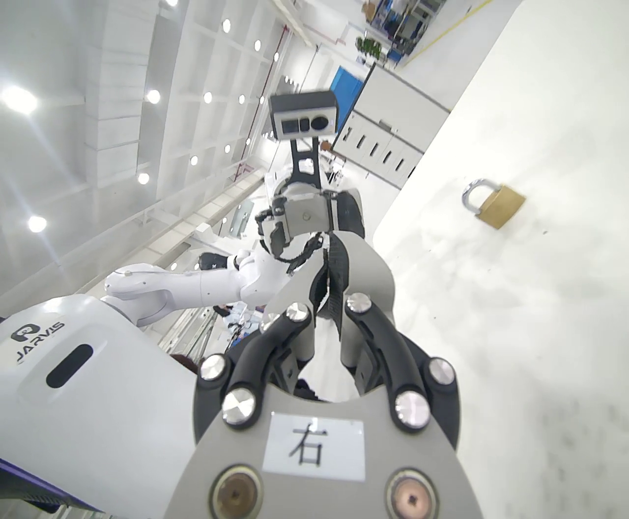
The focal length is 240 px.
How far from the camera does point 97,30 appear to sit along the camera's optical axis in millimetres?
2047

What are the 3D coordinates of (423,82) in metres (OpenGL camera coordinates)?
(1.628, 2.624, -3.573)

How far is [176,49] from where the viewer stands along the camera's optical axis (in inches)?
120.66

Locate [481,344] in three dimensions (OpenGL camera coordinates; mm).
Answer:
(162, -95, -228)

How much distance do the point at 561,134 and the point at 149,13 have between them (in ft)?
13.908

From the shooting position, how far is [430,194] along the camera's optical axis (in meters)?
0.454

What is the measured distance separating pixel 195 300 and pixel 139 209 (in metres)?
4.599

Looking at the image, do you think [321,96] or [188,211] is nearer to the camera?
[321,96]

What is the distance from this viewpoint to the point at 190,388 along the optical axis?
0.401m

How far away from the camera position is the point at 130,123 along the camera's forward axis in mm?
3032

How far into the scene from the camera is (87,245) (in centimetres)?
324.0

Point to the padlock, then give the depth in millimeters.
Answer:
[493, 204], 255 millimeters

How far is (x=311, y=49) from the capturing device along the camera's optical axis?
19.543 ft

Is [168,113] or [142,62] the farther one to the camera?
[168,113]

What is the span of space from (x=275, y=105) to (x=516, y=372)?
0.318m

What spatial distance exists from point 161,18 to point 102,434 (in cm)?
444.5

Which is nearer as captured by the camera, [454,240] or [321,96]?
[321,96]

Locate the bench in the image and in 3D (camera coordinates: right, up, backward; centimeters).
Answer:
(540, 320), at (18.3, -6.0, -18.6)

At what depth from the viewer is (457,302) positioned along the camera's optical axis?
282 mm
